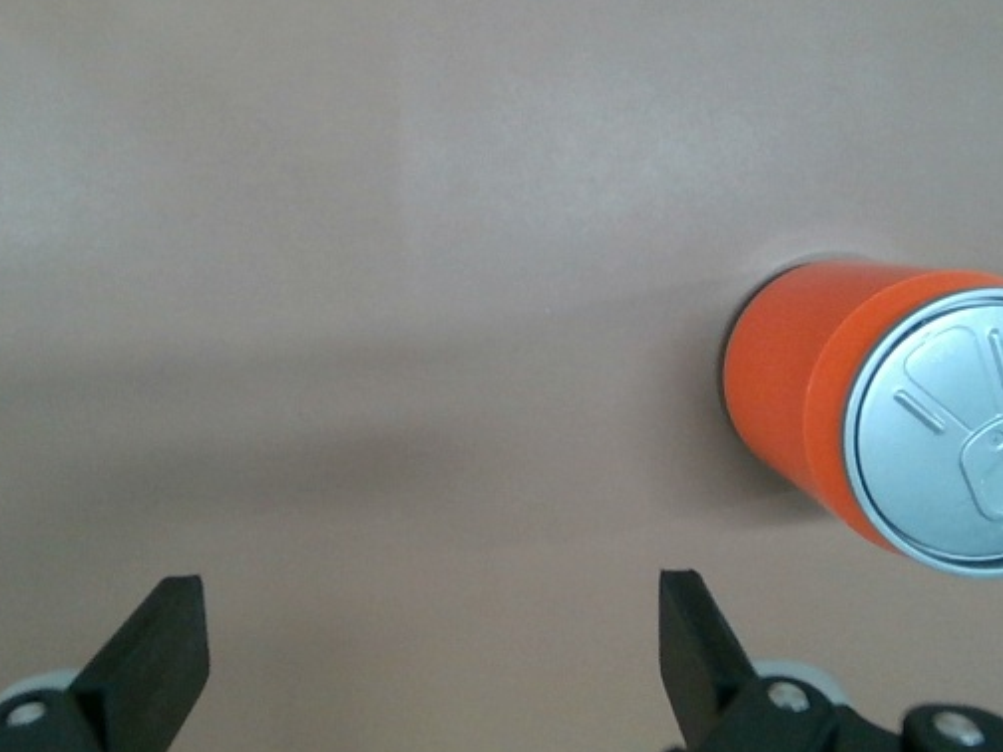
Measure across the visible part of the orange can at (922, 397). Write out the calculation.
Physical size ≈ 16.5 cm
Edges: (908, 553), (934, 269)
Apparent size = √((934 - 908)² + (553 - 269)²) = 285 px
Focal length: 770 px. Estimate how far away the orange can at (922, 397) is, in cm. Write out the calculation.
Distance from the camera = focal length · physical size / apparent size = 770 · 16.5 / 285 = 44.6 cm
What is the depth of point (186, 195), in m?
0.622
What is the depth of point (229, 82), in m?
0.612
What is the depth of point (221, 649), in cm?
65.9
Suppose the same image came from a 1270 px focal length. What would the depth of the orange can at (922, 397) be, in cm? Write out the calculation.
Distance from the camera = focal length · physical size / apparent size = 1270 · 16.5 / 285 = 73.5 cm
